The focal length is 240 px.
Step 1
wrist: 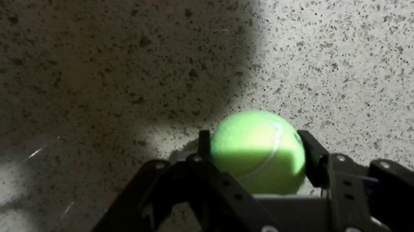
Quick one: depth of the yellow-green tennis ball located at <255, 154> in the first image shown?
0.132 m

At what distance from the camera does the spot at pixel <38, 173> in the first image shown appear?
0.276 m

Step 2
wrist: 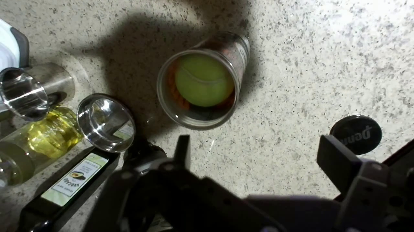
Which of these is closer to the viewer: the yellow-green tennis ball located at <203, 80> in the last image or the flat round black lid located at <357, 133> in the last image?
the yellow-green tennis ball

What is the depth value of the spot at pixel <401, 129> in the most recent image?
0.397 m

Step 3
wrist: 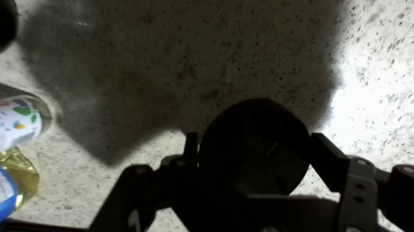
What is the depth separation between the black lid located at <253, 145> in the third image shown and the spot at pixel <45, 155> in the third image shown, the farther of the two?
0.113 m

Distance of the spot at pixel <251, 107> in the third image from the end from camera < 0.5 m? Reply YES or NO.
YES

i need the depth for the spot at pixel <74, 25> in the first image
0.234 m

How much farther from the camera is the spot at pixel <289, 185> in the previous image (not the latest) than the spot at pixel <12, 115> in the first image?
0.234 m

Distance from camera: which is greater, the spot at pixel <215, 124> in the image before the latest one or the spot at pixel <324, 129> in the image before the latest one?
the spot at pixel <324, 129> in the image before the latest one

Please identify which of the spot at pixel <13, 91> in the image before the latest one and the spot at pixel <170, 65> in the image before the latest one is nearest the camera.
the spot at pixel <170, 65> in the image before the latest one

